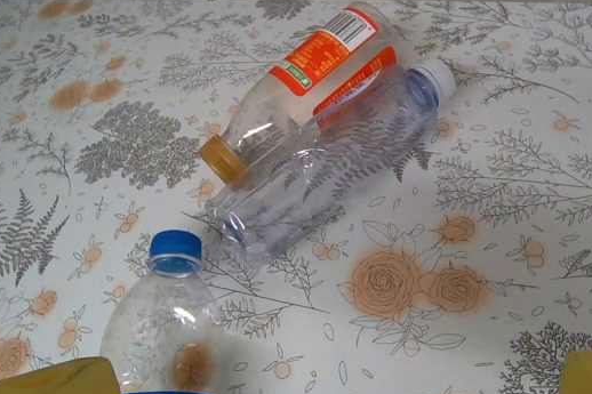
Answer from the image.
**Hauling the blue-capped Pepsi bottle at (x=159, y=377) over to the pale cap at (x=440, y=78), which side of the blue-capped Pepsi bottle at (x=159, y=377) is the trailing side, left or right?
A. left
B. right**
A

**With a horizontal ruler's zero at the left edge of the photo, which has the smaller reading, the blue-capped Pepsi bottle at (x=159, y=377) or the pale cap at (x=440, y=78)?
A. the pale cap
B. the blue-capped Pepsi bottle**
B

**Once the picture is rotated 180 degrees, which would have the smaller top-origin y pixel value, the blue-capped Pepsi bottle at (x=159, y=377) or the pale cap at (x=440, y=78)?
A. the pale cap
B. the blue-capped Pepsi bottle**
B

